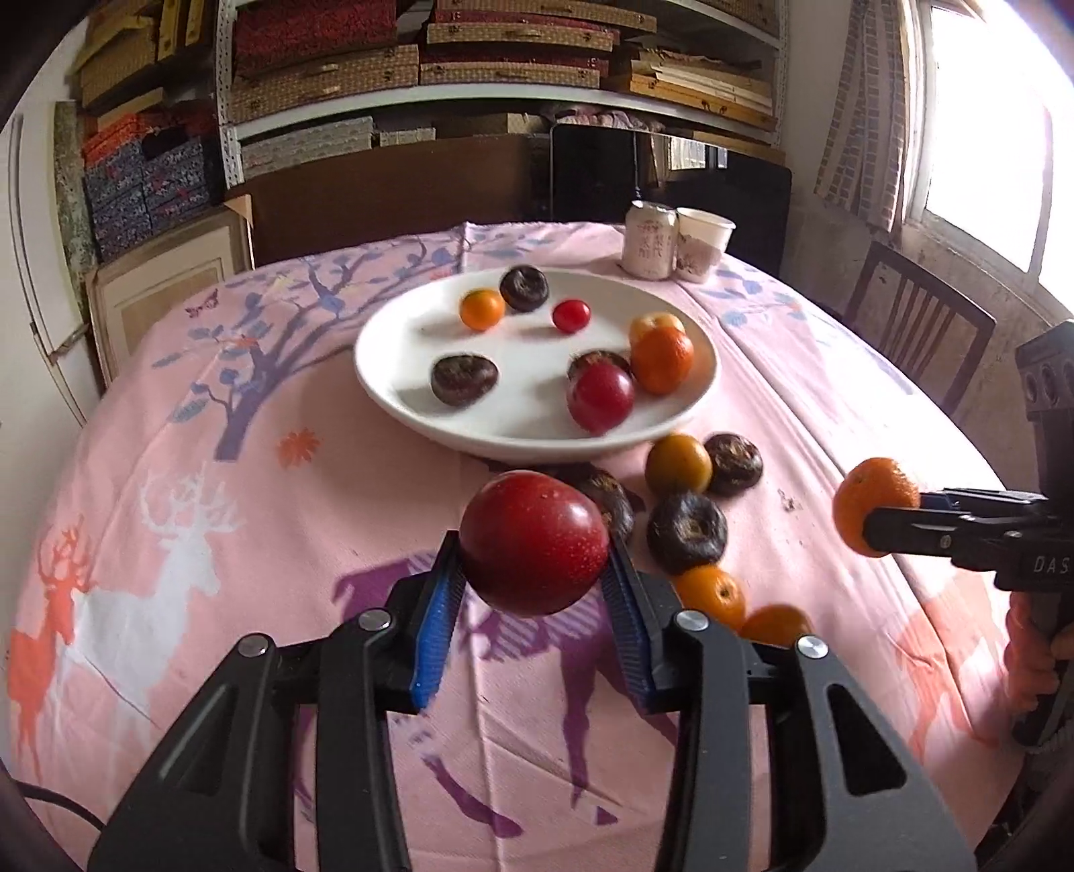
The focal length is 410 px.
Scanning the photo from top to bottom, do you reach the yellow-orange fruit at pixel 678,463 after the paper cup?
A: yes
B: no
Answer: A
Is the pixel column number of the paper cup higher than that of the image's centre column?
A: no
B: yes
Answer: B
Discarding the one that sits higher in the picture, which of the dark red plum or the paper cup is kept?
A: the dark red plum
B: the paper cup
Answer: A
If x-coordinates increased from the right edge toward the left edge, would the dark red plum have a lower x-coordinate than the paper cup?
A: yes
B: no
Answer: B
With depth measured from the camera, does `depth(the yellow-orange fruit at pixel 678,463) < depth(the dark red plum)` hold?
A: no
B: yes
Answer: A
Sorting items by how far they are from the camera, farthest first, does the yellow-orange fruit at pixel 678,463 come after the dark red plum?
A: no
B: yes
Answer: A
